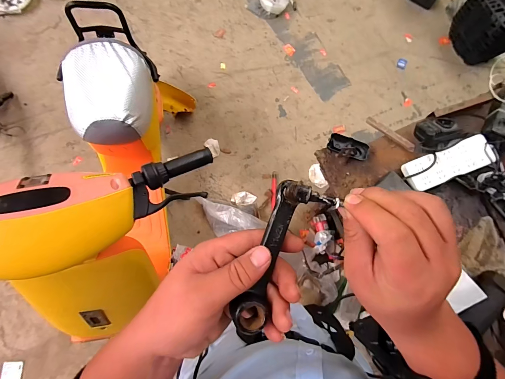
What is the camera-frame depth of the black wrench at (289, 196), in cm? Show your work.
Edge pixels: (328, 196), (239, 336)
Actual size across the line of sight ≈ 13.4 cm
Size in pixels = √((328 − 239)² + (336 − 196)²) = 166 px
Focal length ≈ 270 px
Distance from the camera = focal length × actual size ÷ size in pixels = 270 × 13.4 ÷ 166 = 21.8 cm
